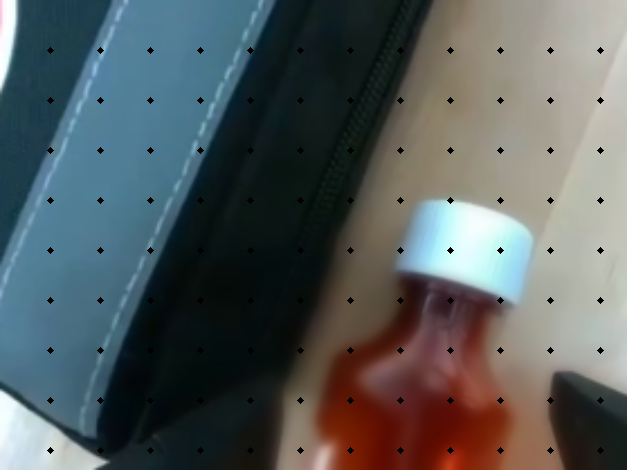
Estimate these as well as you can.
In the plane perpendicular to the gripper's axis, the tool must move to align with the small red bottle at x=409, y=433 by 0.003 metres left and 0.011 metres down.
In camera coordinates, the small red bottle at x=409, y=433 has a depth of 0.114 metres.
